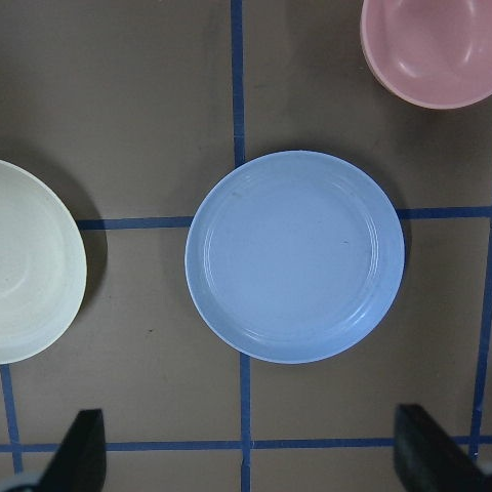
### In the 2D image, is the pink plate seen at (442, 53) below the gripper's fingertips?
No.

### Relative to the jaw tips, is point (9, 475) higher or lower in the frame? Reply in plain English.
In the frame, point (9, 475) appears lower than the jaw tips.

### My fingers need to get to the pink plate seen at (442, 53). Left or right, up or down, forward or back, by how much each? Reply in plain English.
To get to the pink plate: 18.9 centimeters right, 19.6 centimeters up and 27.9 centimeters forward.

